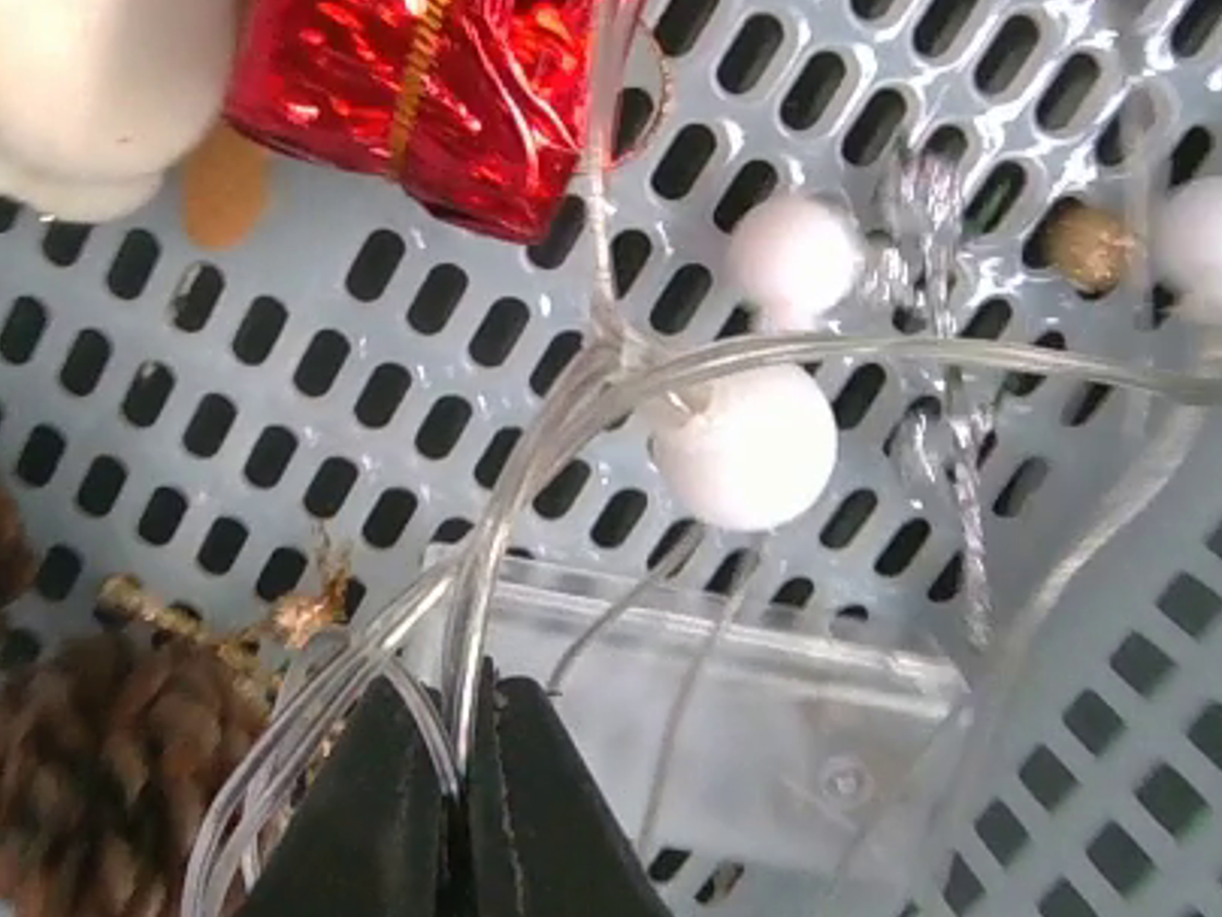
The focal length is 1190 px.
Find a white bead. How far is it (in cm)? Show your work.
Pixel: (745, 461)
Edge pixels: (666, 483), (833, 422)
Size in the image = √((833 − 666)² + (483 − 422)²) = 178 px
True size ≈ 2.3 cm
Distance from the camera = focal length × true size / size in the image = 1190 × 2.3 / 178 = 15.4 cm
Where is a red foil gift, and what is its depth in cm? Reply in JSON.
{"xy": [424, 1], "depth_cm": 10.8}
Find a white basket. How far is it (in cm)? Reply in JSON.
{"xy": [1184, 864], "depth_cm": 14.4}
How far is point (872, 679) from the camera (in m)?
0.172
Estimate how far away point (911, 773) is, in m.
0.174
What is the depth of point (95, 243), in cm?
15.8
